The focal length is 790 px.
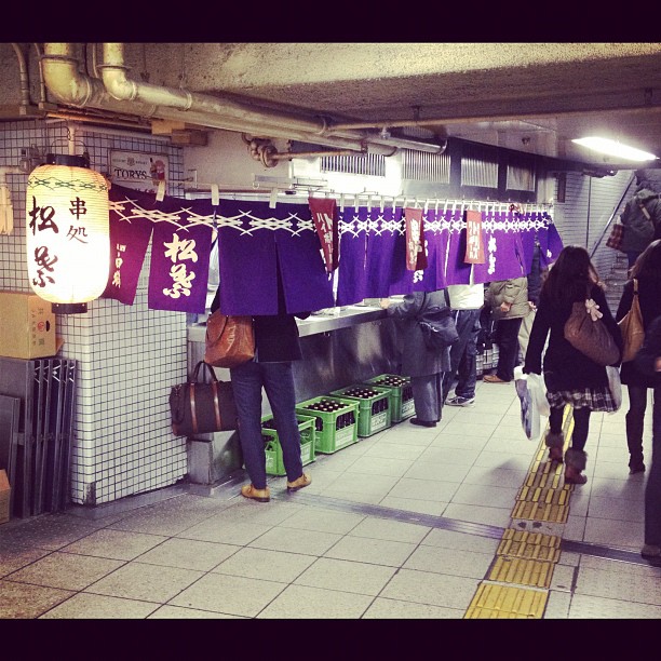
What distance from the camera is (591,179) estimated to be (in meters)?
18.4

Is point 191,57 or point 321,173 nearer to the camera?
point 191,57

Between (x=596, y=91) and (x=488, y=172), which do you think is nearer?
(x=596, y=91)

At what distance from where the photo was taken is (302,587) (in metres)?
6.09

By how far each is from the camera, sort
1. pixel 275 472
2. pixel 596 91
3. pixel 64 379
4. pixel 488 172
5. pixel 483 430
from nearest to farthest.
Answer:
pixel 596 91 → pixel 64 379 → pixel 275 472 → pixel 483 430 → pixel 488 172

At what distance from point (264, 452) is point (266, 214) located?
2.57 m

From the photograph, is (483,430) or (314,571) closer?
(314,571)

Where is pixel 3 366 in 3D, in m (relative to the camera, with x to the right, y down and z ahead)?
(-3.16, 0.35, 7.61)

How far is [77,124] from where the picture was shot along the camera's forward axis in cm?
693

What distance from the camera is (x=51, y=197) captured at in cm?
605

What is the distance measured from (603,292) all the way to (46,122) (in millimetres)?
5830

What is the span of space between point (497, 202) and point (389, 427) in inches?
166

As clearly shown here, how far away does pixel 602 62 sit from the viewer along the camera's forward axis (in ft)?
15.9

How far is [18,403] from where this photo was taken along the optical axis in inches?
291

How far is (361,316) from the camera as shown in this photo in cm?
1041

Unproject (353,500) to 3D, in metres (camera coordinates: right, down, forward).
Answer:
(0.24, 1.77, 8.17)

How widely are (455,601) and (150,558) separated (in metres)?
2.57

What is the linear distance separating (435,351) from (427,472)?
2236 millimetres

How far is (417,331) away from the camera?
10.8 meters

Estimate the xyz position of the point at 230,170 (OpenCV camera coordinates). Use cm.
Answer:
(-99, -159, 781)

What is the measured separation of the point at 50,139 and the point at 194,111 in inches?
77.8

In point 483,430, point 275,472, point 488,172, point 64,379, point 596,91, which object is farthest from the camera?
point 488,172

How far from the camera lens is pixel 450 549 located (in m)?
6.91
